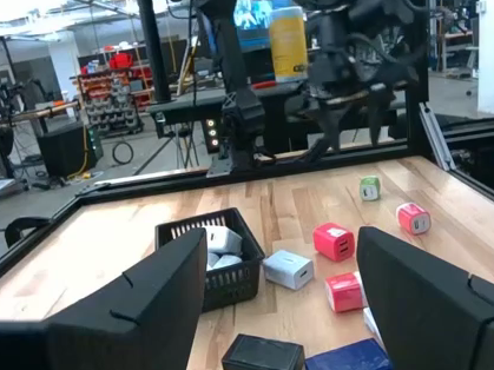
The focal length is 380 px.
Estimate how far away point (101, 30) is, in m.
4.49
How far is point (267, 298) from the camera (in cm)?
41.1
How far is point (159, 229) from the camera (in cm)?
51.3
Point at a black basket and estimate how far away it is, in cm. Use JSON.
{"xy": [231, 282], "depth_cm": 39.2}
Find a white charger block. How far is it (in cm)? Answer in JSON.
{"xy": [289, 269], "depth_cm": 41.7}
